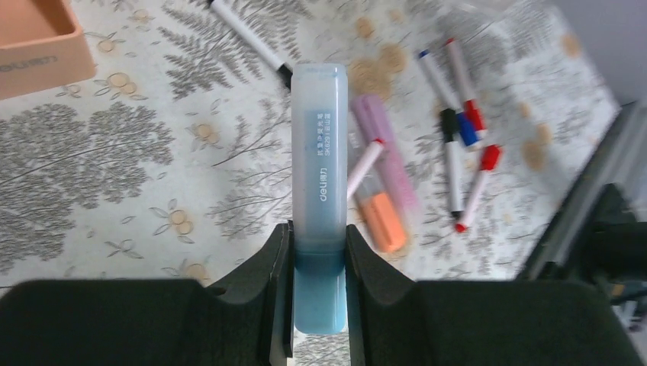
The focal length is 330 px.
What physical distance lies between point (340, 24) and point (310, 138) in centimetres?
20.6

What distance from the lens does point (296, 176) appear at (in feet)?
0.449

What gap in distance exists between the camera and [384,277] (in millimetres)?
83

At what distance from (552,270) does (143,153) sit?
1.303 feet

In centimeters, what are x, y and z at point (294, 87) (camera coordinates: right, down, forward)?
(-1.2, -4.0, 13.3)

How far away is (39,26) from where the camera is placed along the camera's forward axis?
7.66 inches

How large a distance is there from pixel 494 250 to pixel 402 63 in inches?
7.96

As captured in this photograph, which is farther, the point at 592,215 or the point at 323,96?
the point at 592,215

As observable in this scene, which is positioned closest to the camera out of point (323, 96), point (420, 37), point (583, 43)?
point (323, 96)

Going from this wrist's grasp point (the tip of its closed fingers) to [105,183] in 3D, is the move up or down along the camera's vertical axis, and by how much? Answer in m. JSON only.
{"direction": "up", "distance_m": 0.021}

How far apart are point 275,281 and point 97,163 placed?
171 mm

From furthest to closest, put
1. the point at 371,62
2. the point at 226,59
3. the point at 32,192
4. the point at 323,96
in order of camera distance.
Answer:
the point at 371,62 → the point at 226,59 → the point at 32,192 → the point at 323,96

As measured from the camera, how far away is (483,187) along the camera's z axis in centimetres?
31.5

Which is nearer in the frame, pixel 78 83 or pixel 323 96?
pixel 323 96

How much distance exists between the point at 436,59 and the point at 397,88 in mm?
70

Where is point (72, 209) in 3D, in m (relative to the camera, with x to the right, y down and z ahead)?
(-0.143, 0.013, 0.184)

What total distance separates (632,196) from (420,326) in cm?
57.2

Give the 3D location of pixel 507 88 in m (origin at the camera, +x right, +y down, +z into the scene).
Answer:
(0.215, -0.116, 0.382)

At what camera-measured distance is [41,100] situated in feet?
0.620

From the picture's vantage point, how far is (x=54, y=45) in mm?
164

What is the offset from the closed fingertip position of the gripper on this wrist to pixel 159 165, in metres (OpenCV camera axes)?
(-0.103, -0.032, 0.059)

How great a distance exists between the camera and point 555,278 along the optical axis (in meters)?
0.341

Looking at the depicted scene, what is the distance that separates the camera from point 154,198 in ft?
0.665

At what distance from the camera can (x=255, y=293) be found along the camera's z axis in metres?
0.069

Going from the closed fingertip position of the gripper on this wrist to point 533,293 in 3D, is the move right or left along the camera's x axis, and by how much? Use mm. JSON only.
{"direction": "right", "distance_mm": 23}

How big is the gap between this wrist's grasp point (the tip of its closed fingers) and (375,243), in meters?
0.124

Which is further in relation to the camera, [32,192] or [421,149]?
[421,149]
